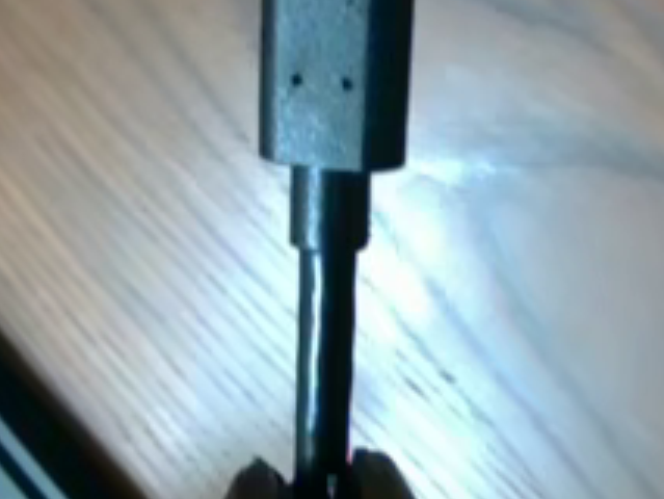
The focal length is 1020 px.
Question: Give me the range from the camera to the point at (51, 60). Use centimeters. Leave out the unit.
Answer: 31.4

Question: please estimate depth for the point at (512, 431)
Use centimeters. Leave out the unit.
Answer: 27.2

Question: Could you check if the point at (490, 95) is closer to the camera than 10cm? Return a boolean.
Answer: false

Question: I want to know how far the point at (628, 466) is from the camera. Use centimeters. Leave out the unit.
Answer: 26.1

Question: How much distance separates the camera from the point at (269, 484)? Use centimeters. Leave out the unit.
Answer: 8.7

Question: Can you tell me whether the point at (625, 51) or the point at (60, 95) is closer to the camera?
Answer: point at (625, 51)

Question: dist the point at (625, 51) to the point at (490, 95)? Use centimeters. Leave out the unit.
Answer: 3.4

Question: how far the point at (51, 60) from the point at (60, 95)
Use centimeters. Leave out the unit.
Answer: 1.1

